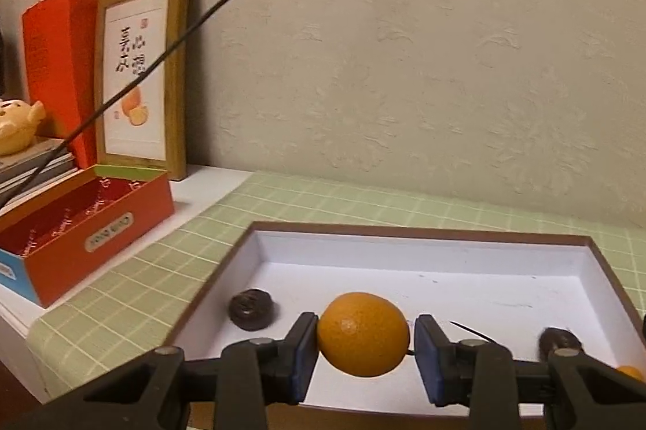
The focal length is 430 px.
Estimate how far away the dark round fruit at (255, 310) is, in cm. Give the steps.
Real size ≈ 3.8 cm
Edges: (227, 310), (274, 310)
Size in pixels = 274 − 227 = 47 px
Distance = focal length × real size ÷ size in pixels = 430 × 3.8 ÷ 47 = 34.8 cm
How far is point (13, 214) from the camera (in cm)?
42.3
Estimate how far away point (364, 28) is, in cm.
52.3
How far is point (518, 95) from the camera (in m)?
0.490
